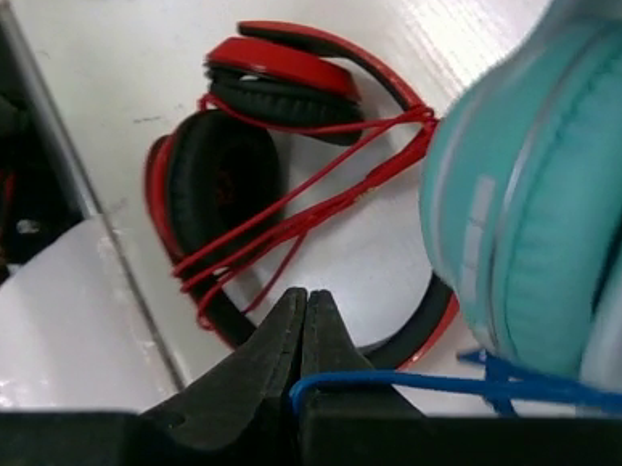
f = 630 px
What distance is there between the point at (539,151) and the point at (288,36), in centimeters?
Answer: That's roughly 20.5cm.
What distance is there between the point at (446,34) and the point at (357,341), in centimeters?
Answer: That's roughly 18.0cm.
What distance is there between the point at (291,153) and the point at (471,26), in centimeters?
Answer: That's roughly 12.7cm.
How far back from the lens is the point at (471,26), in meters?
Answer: About 0.344m.
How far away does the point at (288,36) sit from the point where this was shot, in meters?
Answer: About 0.311m from the camera.
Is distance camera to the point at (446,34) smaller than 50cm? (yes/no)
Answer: yes
